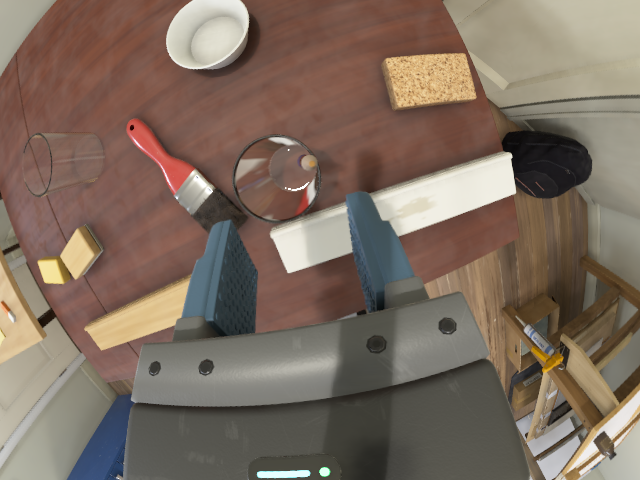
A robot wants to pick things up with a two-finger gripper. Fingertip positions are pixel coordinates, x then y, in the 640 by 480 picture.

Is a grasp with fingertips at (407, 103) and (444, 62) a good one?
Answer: No

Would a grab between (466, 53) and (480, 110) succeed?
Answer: No

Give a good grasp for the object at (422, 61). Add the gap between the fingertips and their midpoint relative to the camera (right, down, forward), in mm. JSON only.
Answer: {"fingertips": [[418, 51], [434, 113]], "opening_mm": 83, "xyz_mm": [134, -197, 288]}

